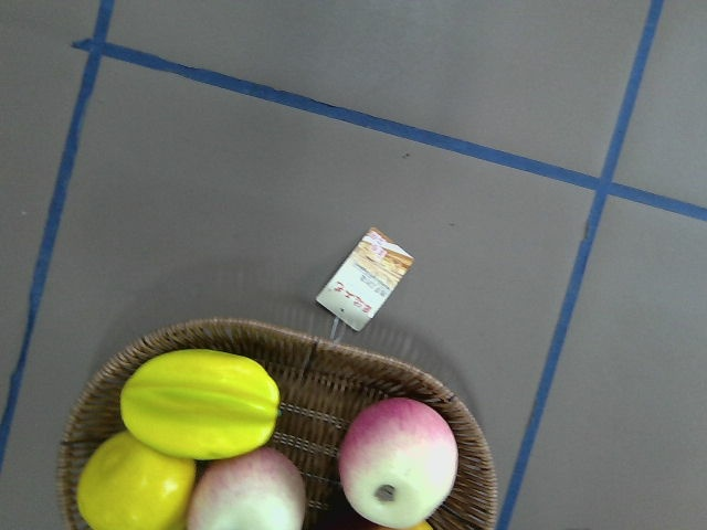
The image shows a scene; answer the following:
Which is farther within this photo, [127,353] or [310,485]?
[310,485]

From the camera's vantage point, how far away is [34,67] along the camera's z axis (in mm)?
371

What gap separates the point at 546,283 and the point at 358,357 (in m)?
0.166

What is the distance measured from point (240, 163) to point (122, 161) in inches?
3.42

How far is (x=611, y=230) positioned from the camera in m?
0.407

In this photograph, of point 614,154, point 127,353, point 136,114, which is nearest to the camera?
point 127,353

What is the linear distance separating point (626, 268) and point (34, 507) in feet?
1.646

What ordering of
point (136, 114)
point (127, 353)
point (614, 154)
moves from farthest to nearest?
1. point (614, 154)
2. point (136, 114)
3. point (127, 353)

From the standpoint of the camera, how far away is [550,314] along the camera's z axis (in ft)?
1.338

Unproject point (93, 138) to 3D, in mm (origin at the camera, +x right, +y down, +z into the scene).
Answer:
(-193, -92, 377)

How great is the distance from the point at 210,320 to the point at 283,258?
7.5 cm

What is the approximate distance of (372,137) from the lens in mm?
389

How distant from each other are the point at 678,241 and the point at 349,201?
0.268 metres

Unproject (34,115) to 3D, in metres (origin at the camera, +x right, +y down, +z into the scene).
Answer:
(-0.235, -0.109, 0.373)

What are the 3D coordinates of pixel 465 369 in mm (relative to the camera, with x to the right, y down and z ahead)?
(88, 84, 407)

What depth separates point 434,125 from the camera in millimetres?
392

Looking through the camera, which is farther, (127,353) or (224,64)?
(224,64)

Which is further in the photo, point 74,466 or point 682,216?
point 682,216

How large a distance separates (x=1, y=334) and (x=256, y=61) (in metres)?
0.281

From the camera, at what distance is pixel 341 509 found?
0.385 m

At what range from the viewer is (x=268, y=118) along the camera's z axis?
38.4cm

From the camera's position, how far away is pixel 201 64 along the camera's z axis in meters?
0.378

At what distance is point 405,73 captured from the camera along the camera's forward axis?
38.7 centimetres
